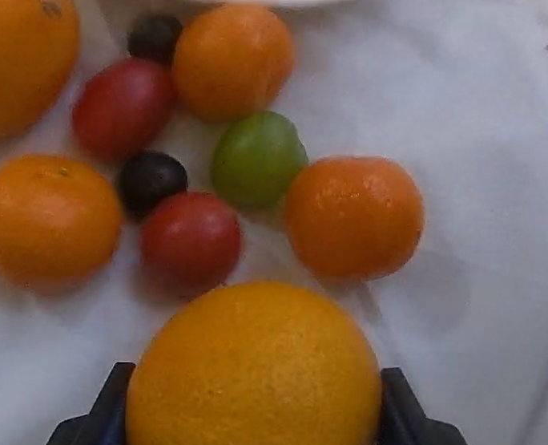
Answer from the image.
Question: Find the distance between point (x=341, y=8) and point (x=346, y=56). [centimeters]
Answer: 2.7 centimeters.

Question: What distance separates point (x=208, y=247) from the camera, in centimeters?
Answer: 14.1 centimeters.

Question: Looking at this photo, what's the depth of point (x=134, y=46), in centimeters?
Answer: 16.6 centimeters.

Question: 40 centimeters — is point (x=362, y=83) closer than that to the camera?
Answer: Yep.

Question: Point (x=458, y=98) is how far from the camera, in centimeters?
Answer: 19.6 centimeters.

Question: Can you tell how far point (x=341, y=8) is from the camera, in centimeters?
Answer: 20.4 centimeters.

